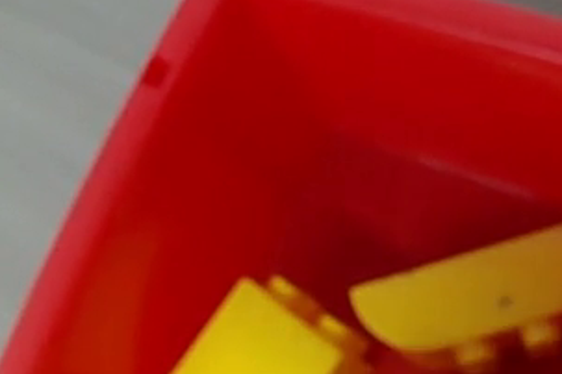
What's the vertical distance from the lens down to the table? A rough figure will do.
About 8 inches.

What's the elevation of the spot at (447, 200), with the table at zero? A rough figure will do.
About 0 inches.

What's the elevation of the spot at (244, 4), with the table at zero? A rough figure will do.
About 3 inches.

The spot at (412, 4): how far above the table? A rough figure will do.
About 3 inches.

